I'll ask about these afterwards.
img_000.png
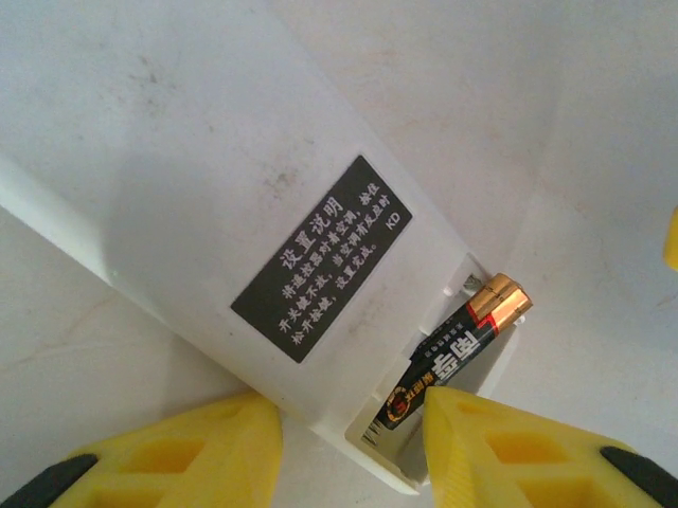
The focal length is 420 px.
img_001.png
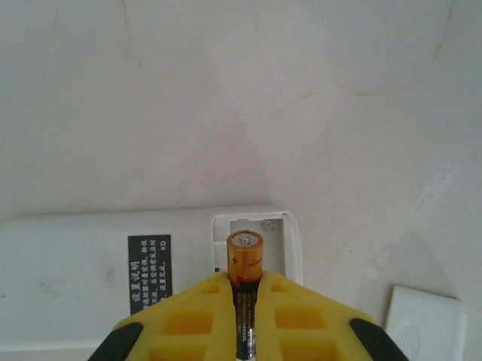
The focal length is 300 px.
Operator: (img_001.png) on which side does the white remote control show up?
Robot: Left.
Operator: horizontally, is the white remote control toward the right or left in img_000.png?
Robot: Left.
